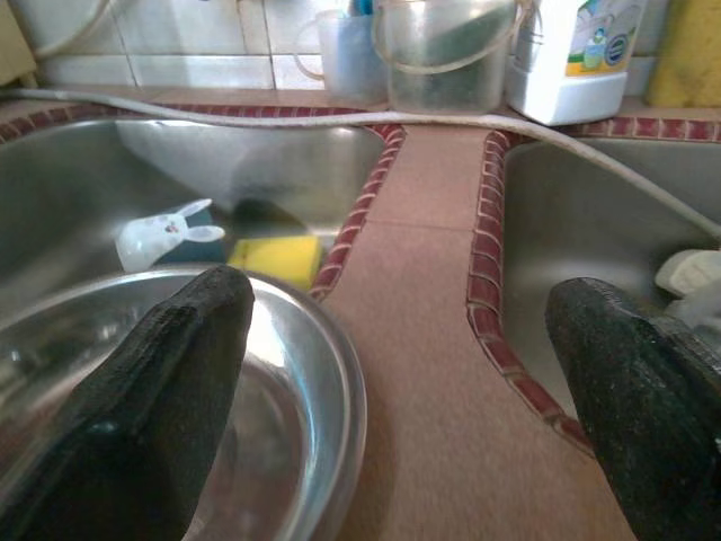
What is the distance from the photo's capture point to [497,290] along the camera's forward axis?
22.0 centimetres

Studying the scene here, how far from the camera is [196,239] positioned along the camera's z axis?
0.454 meters

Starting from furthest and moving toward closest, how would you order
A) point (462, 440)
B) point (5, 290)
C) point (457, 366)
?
point (5, 290)
point (457, 366)
point (462, 440)

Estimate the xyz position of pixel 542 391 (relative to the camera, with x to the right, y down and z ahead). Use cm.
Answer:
(6.6, 4.7, 16.5)

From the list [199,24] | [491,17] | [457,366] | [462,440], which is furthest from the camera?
[199,24]

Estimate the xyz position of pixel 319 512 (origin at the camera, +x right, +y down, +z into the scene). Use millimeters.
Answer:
(-11, 66, 118)

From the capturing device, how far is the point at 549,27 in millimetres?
349

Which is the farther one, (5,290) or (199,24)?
(199,24)

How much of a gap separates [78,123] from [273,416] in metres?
0.489

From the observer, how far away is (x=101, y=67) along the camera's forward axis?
1.860 feet

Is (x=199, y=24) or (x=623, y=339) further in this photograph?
(x=199, y=24)

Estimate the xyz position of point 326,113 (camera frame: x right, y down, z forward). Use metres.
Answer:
(-0.034, -0.148, 0.447)

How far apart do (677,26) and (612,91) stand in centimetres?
8.3

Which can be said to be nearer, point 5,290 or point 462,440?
point 462,440

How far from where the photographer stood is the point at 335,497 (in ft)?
0.392

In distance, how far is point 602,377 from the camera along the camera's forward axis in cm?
7.9

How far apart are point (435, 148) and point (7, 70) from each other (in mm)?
512

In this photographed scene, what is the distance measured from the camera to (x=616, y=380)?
75mm

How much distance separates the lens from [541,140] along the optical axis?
0.379 m

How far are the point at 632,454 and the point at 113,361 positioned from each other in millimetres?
80

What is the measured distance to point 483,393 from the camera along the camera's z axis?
163 mm

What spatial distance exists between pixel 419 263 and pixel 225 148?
32.7cm

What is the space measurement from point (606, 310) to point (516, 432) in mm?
84
